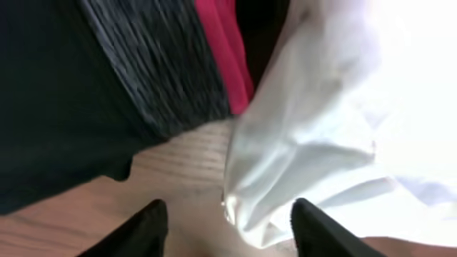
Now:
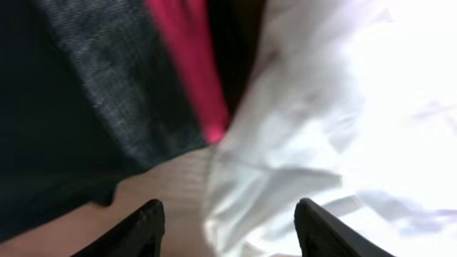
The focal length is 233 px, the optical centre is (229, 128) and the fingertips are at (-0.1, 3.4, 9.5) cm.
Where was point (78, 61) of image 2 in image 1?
[89, 11]
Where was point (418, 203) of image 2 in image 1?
out of view
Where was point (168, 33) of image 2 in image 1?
out of view
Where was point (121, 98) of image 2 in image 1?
[136, 56]
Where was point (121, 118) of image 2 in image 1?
[136, 80]
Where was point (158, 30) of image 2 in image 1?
out of view
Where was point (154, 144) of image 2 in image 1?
[172, 111]
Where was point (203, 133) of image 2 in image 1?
[227, 100]
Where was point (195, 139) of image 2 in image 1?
[217, 107]
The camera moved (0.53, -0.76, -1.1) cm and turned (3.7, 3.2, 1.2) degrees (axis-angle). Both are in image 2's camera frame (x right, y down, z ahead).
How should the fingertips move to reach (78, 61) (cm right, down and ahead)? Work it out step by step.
Match in image 1: (89, 11)
Lens distortion: small
Without the rotation = (89, 11) rotated by (-3.7, -3.2, -1.2) degrees = (73, 29)
Shift in y = 29 - 61 = -32 px
Pixels from centre = 29 - 128 = -99 px
Depth = (focal length · move down - pixels from centre · move ahead) / shift = (233 · (-0.76) - (-99) · (-1.1)) / (-32) = (-177.08 - 108.9) / (-32) = -285.98 / (-32) = 8.9 cm
Right of the camera = (x - centre x) · depth / focal length = (78 - 229) · 8.9 / 233 = -5.8 cm
Down from the camera = (y - centre y) · depth / focal length = (61 - 128) · 8.9 / 233 = -2.6 cm
From the fingertips = (right, down, depth) - fingertips = (-5.8, -2.6, 8.9) - (-0.1, 3.4, 9.5) = (-5.7, -6.0, -0.6) cm
Between the fingers? no
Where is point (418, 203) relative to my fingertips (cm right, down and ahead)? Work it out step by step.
Match in image 1: out of view, so can't triangulate
Estimated depth ≈ 18.1 cm
Right of the camera ≈ 14.9 cm
Down from the camera ≈ 5.9 cm
From the fingertips = (right, down, depth) - fingertips = (14.9, 5.9, 18.1) - (-0.1, 3.4, 9.5) = (15.0, 2.5, 8.6) cm
Between the fingers? no
